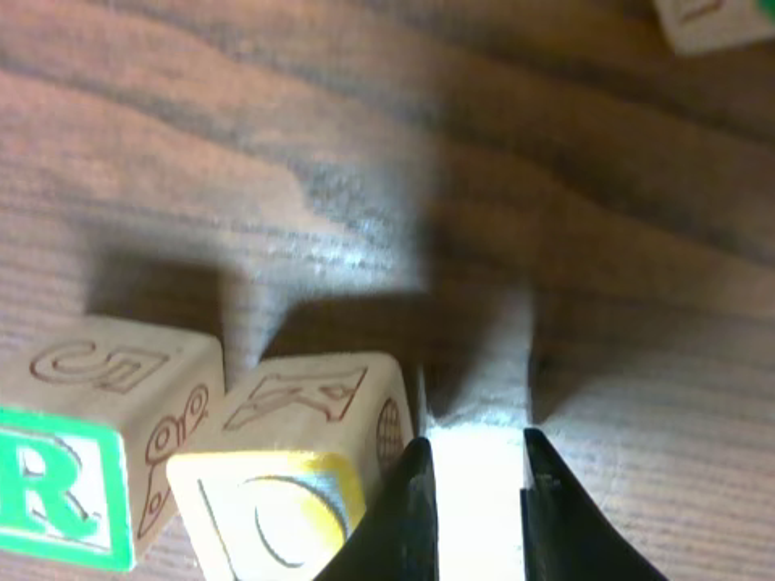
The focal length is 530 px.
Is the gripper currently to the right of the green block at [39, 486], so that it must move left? yes
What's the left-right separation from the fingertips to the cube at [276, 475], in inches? left by 1.1 in
